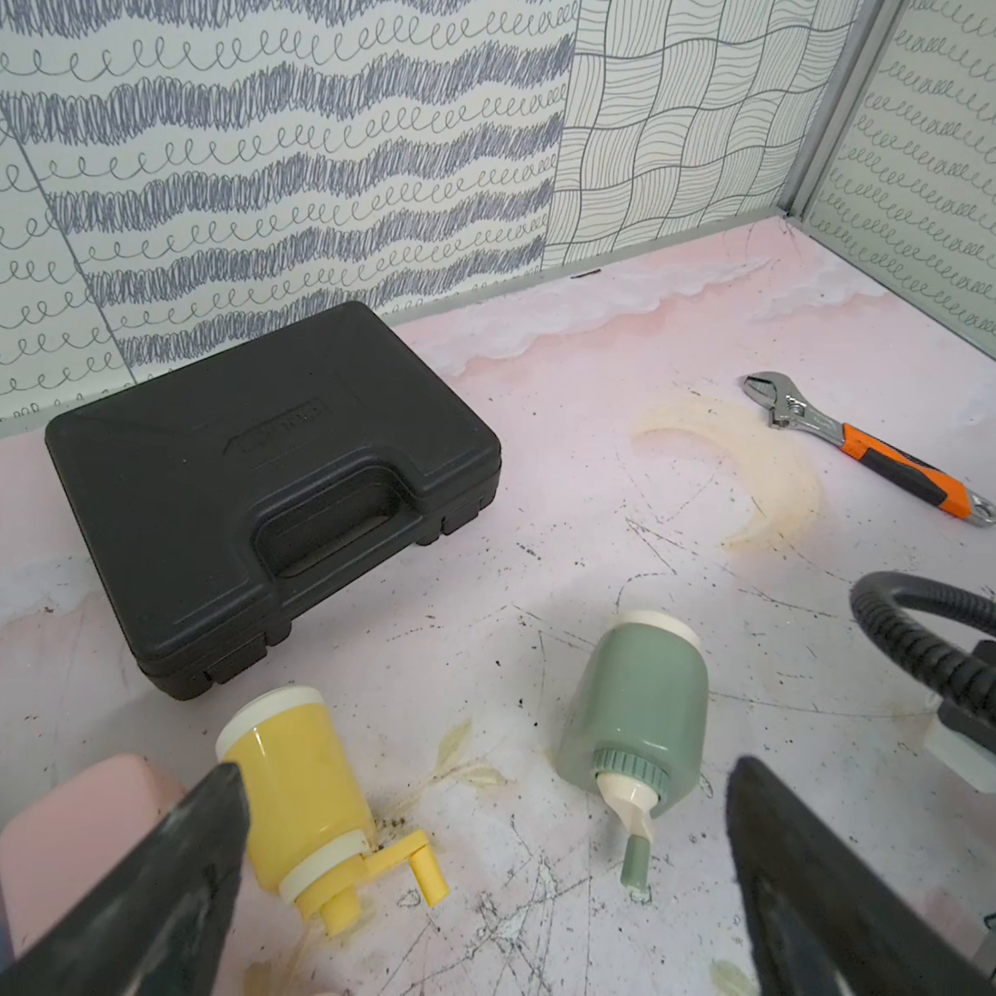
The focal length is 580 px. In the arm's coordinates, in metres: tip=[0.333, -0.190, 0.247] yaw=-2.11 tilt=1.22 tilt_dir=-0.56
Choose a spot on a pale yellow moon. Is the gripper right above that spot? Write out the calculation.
Pale yellow moon: at (794, 479)
Going straight down, the gripper lands at: (464, 954)
Gap right in the image ≈ 0.253 m
Gap up in the image ≈ 0.275 m
Image right, in the arm's axes = (cos(yaw), sin(yaw)) = (cos(-2.11), sin(-2.11)) = (-0.513, -0.858)
Image up, in the arm's axes = (-sin(yaw), cos(yaw)) = (0.858, -0.513)
Move = gap right × image right + gap up × image up = 0.253 × (-0.513, -0.858) + 0.275 × (0.858, -0.513) = (0.106, -0.358) m
New position = tip + move = (0.333, -0.190) + (0.106, -0.358) = (0.439, -0.548) m
Distance to move = √(0.106² + (-0.358)²) = 0.373 m
Lined up (within 0.02 m)? 0.373 ≥ 0.02, so no
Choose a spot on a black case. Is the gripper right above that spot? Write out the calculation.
Black case: at (273, 492)
Going straight down, the gripper lands at: (464, 954)
Gap right in the image ≈ -0.116 m
Gap up in the image ≈ 0.190 m
Image right, in the arm's axes = (cos(yaw), sin(yaw)) = (cos(-2.11), sin(-2.11)) = (-0.513, -0.858)
Image up, in the arm's axes = (-sin(yaw), cos(yaw)) = (0.858, -0.513)
Move = gap right × image right + gap up × image up = -0.116 × (-0.513, -0.858) + 0.190 × (0.858, -0.513) = (0.223, 0.002) m
New position = tip + move = (0.333, -0.190) + (0.223, 0.002) = (0.556, -0.188) m
Distance to move = √(0.223² + 0.002²) = 0.223 m
Lined up (within 0.02 m)? 0.223 ≥ 0.02, so no
